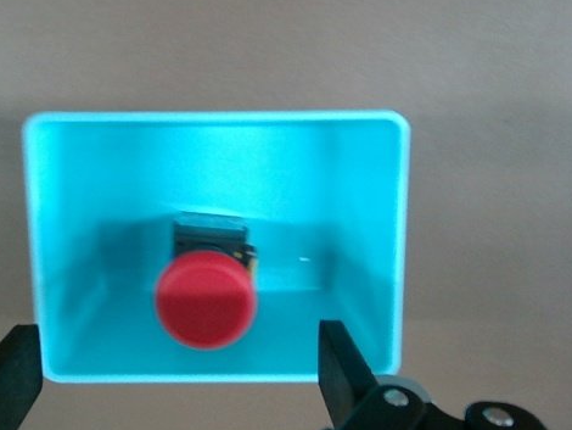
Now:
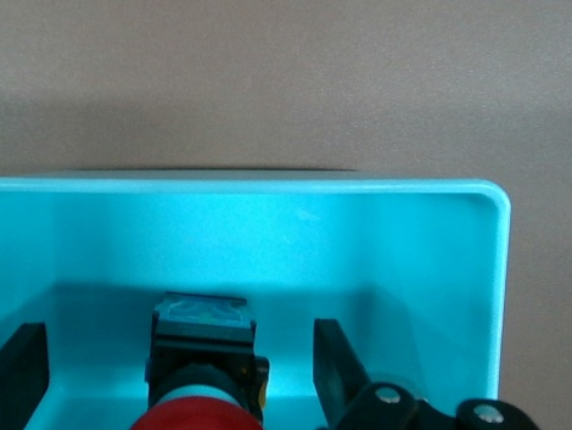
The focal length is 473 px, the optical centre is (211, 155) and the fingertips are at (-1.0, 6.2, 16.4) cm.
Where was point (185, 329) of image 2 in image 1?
[195, 230]
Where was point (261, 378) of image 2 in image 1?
[249, 258]
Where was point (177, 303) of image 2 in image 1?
[190, 217]
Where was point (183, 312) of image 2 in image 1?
[194, 221]
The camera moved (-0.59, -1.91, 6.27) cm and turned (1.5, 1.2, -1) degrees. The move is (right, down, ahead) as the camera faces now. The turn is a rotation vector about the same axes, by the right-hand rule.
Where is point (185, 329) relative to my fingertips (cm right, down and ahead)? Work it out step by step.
Match in image 1: (195, 230)
Lens distortion: small
With the camera's turn undone = (195, 230) rotated by (-1.5, -1.2, 1) degrees = (184, 242)
Disparity in y = 242 - 329 = -87 px
Pixels from centre = 242 - 155 = 87 px
Depth = (focal length * move down - pixels from centre * move ahead) / disparity = (473 * (-1.91) - 87 * 6.27) / (-87) = (-903.43 - 545.49) / (-87) = -1448.92 / (-87) = 16.7 cm
Right of the camera = (x - centre x) * depth / focal length = (185 - 211) * 16.7 / 473 = -0.9 cm
Down from the camera = (y - centre y) * depth / focal length = (329 - 155) * 16.7 / 473 = 6.1 cm
From the fingertips = (right, down, depth) - fingertips = (-0.9, 6.1, 16.7) - (-1.0, 6.2, 16.4) = (0.1, -0.1, 0.3) cm
If I closed now, would that point be between the fingertips? yes
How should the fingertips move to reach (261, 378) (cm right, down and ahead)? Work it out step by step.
Match in image 1: (249, 258)
Lens distortion: small
With the camera's turn undone = (249, 258) rotated by (-1.5, -1.2, 1) degrees = (237, 271)
Disparity in y = 271 - 378 = -107 px
Pixels from centre = 271 - 155 = 116 px
Depth = (focal length * move down - pixels from centre * move ahead) / disparity = (473 * (-1.91) - 116 * 6.27) / (-107) = (-903.43 - 727.32) / (-107) = -1630.75 / (-107) = 15.2 cm
Right of the camera = (x - centre x) * depth / focal length = (261 - 211) * 15.2 / 473 = 1.6 cm
Down from the camera = (y - centre y) * depth / focal length = (378 - 155) * 15.2 / 473 = 7.2 cm
From the fingertips = (right, down, depth) - fingertips = (1.6, 7.2, 15.2) - (-1.0, 6.2, 16.4) = (2.6, 1.0, -1.2) cm
If I closed now, would that point be between the fingertips? maybe
